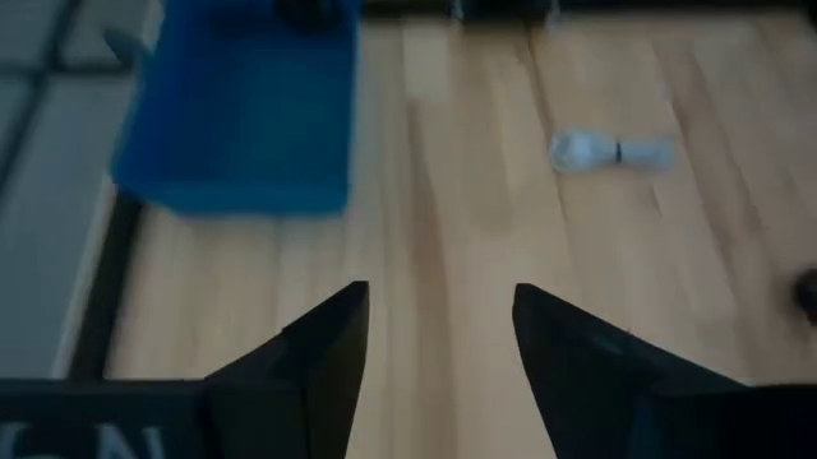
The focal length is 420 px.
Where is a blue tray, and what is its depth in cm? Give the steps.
Pixel: (239, 138)
Opposite edges: (137, 107), (351, 107)
Apparent size = 351 - 137 = 214 px
Physical size ≈ 18.9 cm
Depth = focal length * physical size / apparent size = 420 * 18.9 / 214 = 37.1 cm
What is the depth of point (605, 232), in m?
0.375
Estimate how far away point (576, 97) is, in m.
0.433
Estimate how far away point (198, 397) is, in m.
0.034
